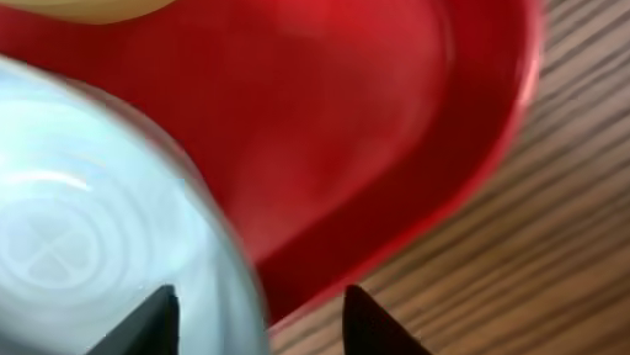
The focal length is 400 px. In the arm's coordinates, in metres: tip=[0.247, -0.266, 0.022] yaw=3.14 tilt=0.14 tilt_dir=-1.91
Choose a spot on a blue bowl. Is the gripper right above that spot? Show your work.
Blue bowl: pixel (16, 226)
Going straight down, the gripper lands at: (260, 305)
Offset right in the image ≈ -0.064 m
Offset up in the image ≈ 0.013 m
Image right, in the arm's axes = (cos(yaw), sin(yaw)) = (cos(3.14), sin(3.14)) = (-1.000, 0.002)
Image up, in the arm's axes = (-sin(yaw), cos(yaw)) = (-0.002, -1.000)
Move = offset right × image right + offset up × image up = -0.064 × (-1.000, 0.002) + 0.013 × (-0.002, -1.000) = (0.064, -0.013) m
Goal = tip + move = (0.247, -0.266) + (0.064, -0.013) = (0.311, -0.279) m
Distance to move = √(0.064² + (-0.013)²) = 0.065 m
Lined up (within 0.02 m)? 0.065 ≥ 0.02, so no
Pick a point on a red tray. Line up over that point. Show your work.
Red tray: pixel (386, 102)
Going straight down, the gripper lands at: (260, 305)
Offset right in the image ≈ 0.036 m
Offset up in the image ≈ 0.043 m
Image right, in the arm's axes = (cos(yaw), sin(yaw)) = (cos(3.14), sin(3.14)) = (-1.000, 0.002)
Image up, in the arm's axes = (-sin(yaw), cos(yaw)) = (-0.002, -1.000)
Move = offset right × image right + offset up × image up = 0.036 × (-1.000, 0.002) + 0.043 × (-0.002, -1.000) = (-0.036, -0.043) m
Goal = tip + move = (0.247, -0.266) + (-0.036, -0.043) = (0.211, -0.309) m
Distance to move = √((-0.036)² + (-0.043)²) = 0.056 m
Lined up before moving (within 0.02 m)? 0.056 ≥ 0.02, so no
